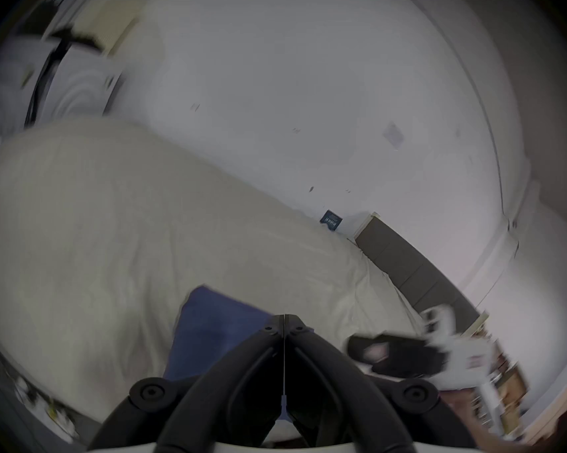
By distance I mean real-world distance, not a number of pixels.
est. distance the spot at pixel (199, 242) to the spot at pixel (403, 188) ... 181.4 centimetres
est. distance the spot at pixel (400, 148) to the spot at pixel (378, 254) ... 94.8 centimetres
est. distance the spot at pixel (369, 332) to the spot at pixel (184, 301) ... 53.2 centimetres
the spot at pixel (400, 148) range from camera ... 136.0 centimetres
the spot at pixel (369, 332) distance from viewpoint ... 48.7 centimetres
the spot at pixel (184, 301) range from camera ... 24.4 centimetres
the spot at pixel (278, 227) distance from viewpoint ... 75.2 centimetres
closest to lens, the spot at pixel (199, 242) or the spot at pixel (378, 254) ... the spot at pixel (199, 242)
